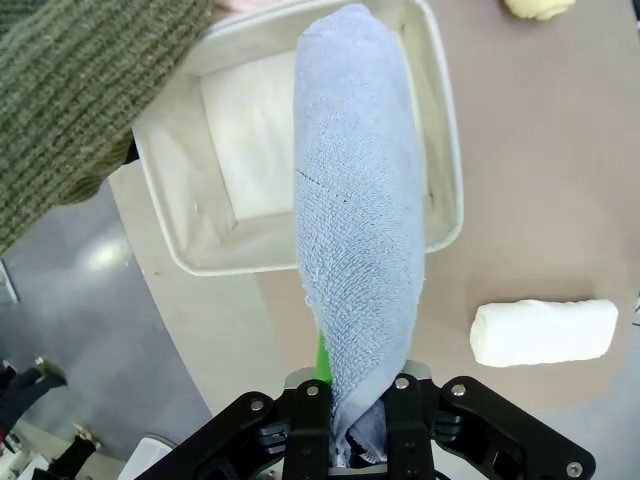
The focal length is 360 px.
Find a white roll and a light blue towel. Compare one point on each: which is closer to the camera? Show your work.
White roll: at (527, 332), depth ≈ 39.7 cm
Light blue towel: at (358, 157), depth ≈ 13.3 cm
Compare the depths: 13.3 < 39.7
Closer: light blue towel
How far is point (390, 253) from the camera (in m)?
0.124
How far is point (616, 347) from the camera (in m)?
0.448
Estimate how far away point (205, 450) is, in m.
0.081
